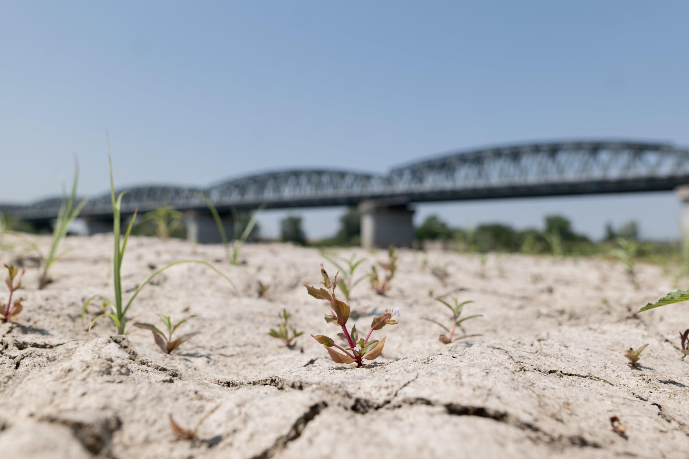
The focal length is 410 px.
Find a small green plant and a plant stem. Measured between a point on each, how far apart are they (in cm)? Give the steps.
Small green plant: pixel (117, 266), depth ~ 29.3 cm
Plant stem: pixel (351, 345), depth ~ 24.3 cm
Gap across the image ~ 17.3 cm
Depth gap = 29.3 - 24.3 = 5.0 cm
Total distance = sqrt(gap across the image**2 + depth gap**2) = sqrt(17.3**2 + 5.0**2) = 18.0 cm
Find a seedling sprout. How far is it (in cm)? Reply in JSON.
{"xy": [353, 335], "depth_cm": 24.3}
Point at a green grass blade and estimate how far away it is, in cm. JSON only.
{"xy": [167, 267], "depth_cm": 28.6}
